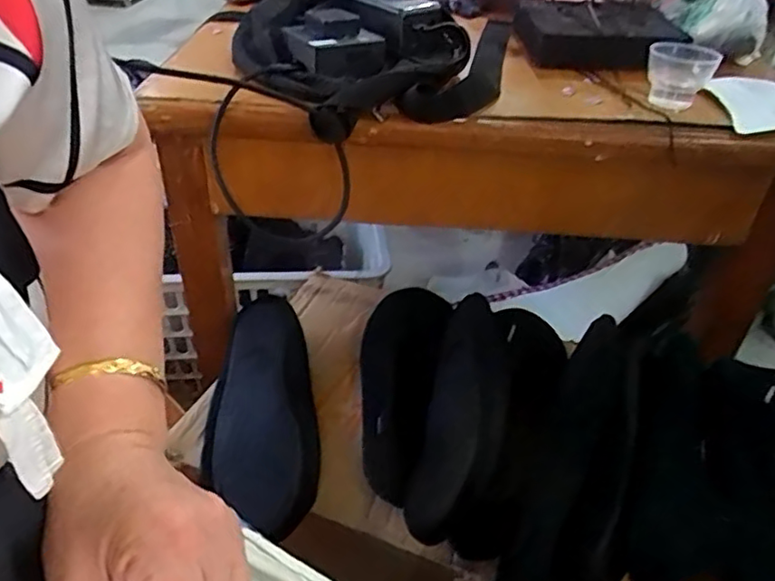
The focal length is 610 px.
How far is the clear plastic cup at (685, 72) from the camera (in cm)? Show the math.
Endpoints: (647, 61), (721, 61)
Physical span ≈ 6.5 cm
Span in the image = 721 - 647 = 74 px
Depth = focal length * physical span / span in the image = 610 * 6.5 / 74 = 53.6 cm
